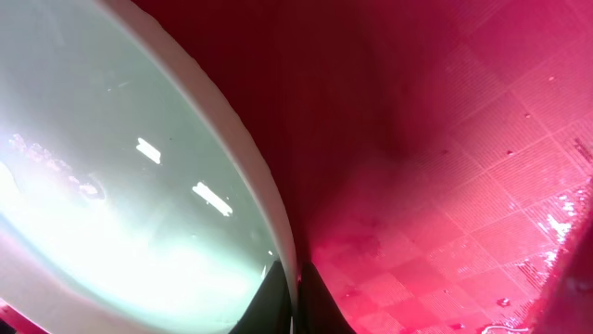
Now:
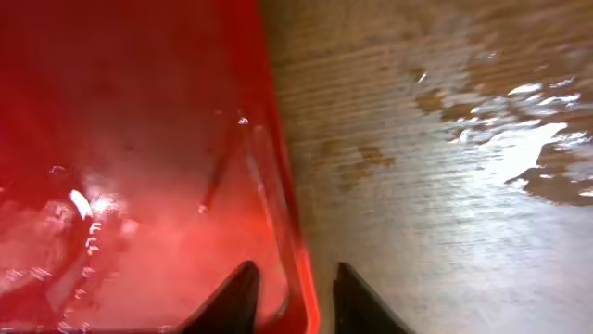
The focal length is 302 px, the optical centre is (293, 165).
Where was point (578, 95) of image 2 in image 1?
out of view
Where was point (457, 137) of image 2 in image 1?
out of view
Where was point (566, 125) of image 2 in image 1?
out of view
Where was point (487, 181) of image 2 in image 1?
out of view
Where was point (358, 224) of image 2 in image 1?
out of view
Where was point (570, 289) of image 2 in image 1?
out of view
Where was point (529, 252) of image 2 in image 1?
out of view
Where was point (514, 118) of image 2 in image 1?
out of view
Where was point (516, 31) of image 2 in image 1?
out of view
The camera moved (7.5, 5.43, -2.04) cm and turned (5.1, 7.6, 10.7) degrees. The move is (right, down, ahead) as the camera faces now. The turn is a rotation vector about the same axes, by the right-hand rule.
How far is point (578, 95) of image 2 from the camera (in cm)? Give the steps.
In image 1: out of view, so can't triangulate
Depth ≈ 9.1 cm
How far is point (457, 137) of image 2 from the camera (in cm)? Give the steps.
In image 1: out of view, so can't triangulate
Depth ≈ 10.1 cm
